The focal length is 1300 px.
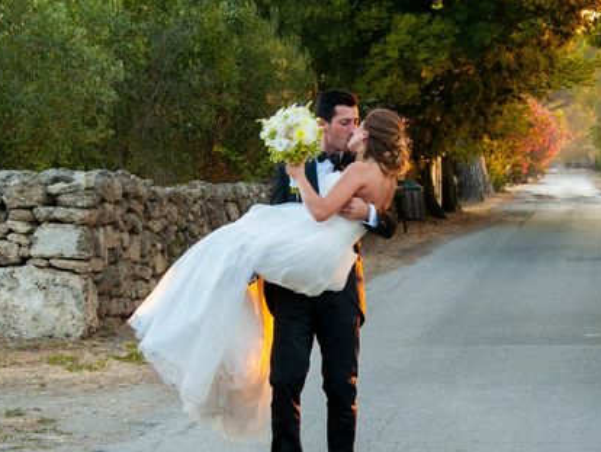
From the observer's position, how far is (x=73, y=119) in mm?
18269

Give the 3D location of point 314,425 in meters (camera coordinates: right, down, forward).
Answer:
(0.09, 1.34, 8.77)

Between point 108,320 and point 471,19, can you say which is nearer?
point 108,320

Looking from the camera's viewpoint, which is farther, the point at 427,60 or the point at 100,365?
the point at 427,60

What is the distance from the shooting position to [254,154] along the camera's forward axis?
23909mm

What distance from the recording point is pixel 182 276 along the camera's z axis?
257 inches

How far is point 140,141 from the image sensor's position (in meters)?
22.2

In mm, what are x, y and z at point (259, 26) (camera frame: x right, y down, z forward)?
(-766, -3683, 24023)

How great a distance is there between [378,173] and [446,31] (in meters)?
23.4

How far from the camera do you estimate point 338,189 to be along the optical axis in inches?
249

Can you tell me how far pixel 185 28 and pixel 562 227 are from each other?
48.1ft

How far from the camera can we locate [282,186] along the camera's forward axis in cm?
671

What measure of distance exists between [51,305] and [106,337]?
0.77 m

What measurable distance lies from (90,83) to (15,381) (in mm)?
7472

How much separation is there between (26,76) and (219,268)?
12120 millimetres

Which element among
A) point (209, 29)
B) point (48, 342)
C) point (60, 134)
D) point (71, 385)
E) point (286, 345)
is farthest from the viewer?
point (209, 29)

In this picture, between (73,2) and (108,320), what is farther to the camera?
(73,2)

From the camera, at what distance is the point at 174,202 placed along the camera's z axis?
16.8 metres

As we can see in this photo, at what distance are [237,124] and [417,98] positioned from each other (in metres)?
9.62

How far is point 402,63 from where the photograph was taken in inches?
1178

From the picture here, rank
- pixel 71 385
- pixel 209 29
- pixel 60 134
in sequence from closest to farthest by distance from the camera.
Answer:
pixel 71 385
pixel 60 134
pixel 209 29

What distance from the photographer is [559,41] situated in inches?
1277

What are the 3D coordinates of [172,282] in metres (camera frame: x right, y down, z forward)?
(-0.65, 0.29, 6.56)
